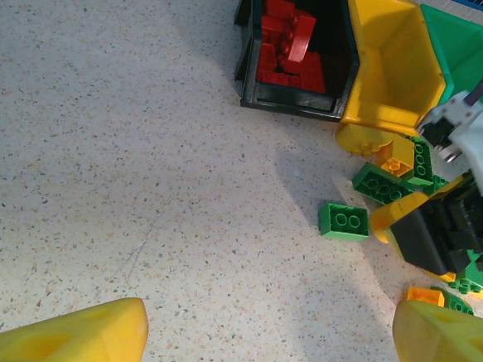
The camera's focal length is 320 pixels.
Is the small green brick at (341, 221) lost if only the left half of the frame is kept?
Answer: yes
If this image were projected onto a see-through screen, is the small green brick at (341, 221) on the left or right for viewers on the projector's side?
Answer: right
